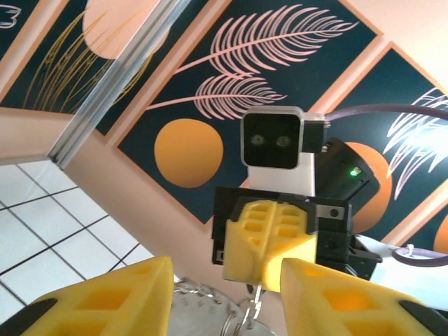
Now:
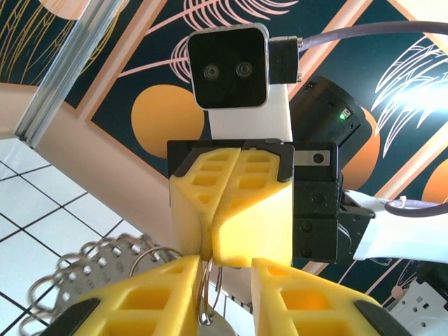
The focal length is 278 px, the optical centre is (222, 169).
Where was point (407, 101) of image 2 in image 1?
[419, 146]
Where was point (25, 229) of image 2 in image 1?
[53, 247]
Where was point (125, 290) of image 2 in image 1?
on the gripper
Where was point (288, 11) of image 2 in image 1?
[307, 59]
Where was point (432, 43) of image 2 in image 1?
[443, 94]
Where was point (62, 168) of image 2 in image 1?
[87, 190]
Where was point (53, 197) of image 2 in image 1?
[78, 218]
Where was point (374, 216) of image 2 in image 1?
[380, 261]
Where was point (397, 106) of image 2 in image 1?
[410, 150]
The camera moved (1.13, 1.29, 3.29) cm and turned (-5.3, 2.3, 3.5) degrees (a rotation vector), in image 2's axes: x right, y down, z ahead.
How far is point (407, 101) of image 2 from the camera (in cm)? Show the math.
Match in image 1: (419, 146)
Lens distortion: small
With the camera's turn undone = (419, 146) rotated by (5.3, -2.3, -3.5) degrees = (403, 109)
Shift in y = 109 - 101 = 8 px, too small to triangulate
Estimated depth ≈ 61.8 cm
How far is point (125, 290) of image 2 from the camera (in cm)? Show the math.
Match in image 1: it moves with the camera, so can't triangulate
Estimated depth ≈ 6.8 cm
